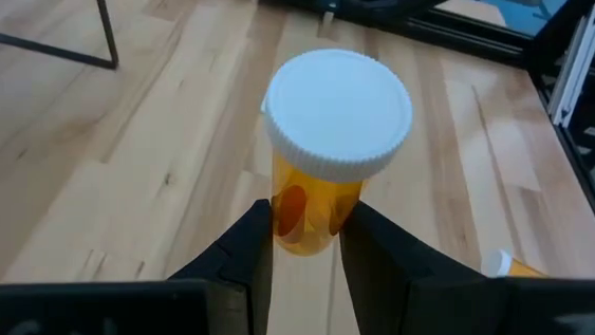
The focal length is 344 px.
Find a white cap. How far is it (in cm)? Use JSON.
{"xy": [339, 109], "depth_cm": 5.9}
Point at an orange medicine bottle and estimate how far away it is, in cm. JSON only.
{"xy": [307, 207], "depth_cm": 7.7}
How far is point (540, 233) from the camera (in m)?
0.32
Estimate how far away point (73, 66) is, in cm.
34.4
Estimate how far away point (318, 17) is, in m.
0.48
